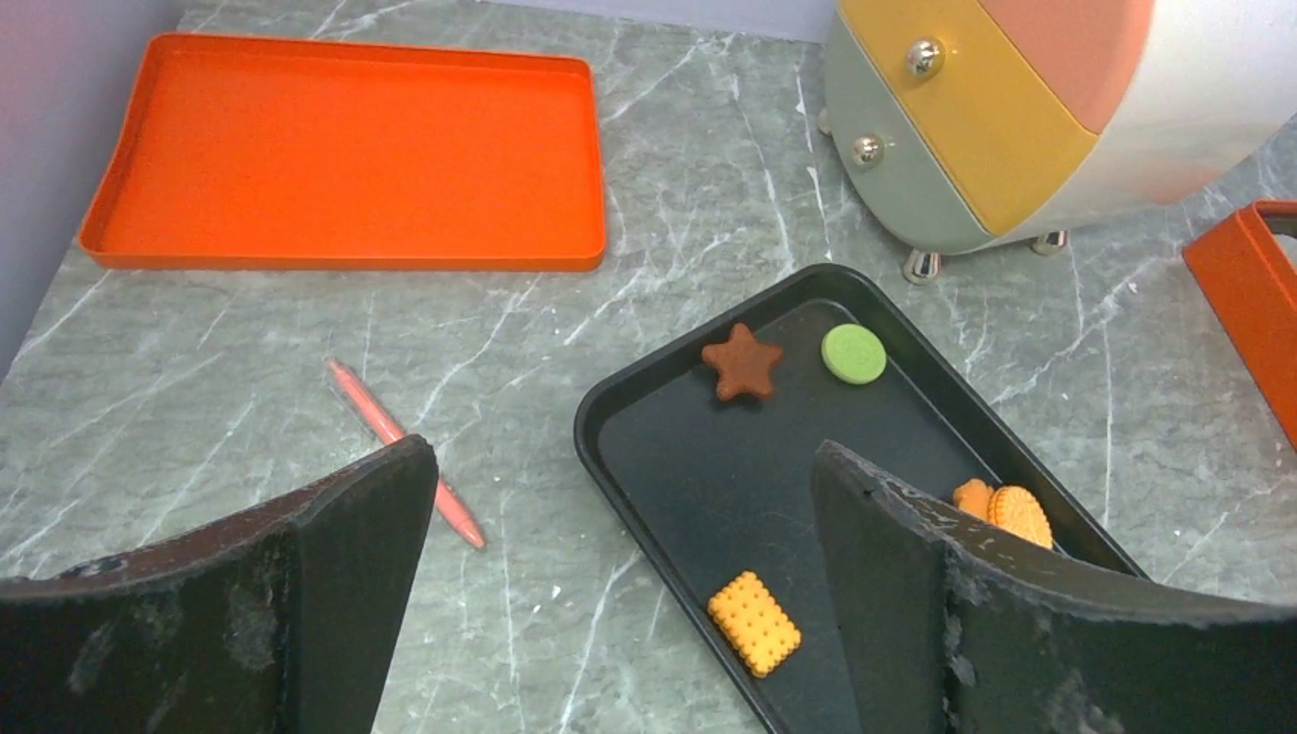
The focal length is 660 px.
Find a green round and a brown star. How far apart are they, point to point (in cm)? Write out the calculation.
Green round: pixel (852, 352), depth ≈ 44.6 cm
Brown star: pixel (741, 358), depth ≈ 41.9 cm
Difference in the image plane ≈ 8.0 cm
Depth difference = 44.6 − 41.9 = 2.7 cm
Total distance = √(difference in the image plane² + depth difference²) = √(8.0² + 2.7²) = 8.4 cm
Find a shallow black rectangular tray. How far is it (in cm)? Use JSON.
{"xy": [695, 459], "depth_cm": 40.3}
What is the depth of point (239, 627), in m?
0.078
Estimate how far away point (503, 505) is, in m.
0.373
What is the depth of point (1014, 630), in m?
0.066
